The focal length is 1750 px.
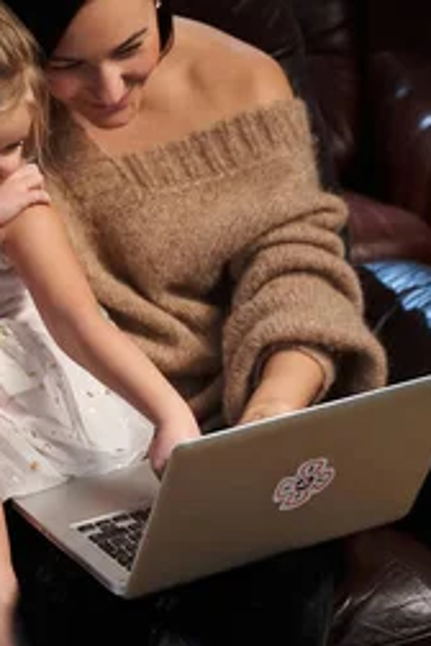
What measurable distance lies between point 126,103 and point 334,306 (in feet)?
1.07

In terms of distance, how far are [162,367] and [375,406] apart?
1.62ft

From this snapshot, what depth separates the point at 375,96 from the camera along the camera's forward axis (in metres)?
3.24

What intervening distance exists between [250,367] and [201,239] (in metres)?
0.19

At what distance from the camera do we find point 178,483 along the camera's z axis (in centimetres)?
154

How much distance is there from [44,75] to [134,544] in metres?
0.53

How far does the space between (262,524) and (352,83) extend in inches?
67.1

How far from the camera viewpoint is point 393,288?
230 cm

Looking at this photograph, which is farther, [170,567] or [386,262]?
[386,262]

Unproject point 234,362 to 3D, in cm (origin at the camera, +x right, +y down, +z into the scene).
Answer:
(2, 5, 199)

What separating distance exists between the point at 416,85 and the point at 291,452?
1641 millimetres

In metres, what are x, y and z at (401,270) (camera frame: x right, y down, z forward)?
(0.25, -0.07, 2.35)

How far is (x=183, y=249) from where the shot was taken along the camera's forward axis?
6.79 ft

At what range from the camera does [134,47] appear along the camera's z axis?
6.32ft

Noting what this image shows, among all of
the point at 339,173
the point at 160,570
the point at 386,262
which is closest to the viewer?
the point at 160,570

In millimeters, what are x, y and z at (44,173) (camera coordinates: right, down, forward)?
(-201, -176, 2073)

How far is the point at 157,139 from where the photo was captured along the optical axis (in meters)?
2.10

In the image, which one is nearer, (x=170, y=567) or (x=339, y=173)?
(x=170, y=567)

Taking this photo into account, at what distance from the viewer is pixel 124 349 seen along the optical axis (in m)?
1.84

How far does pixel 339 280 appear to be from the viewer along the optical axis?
6.77 ft

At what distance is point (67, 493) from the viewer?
1.85 meters

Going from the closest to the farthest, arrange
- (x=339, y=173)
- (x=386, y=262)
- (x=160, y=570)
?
(x=160, y=570) < (x=386, y=262) < (x=339, y=173)
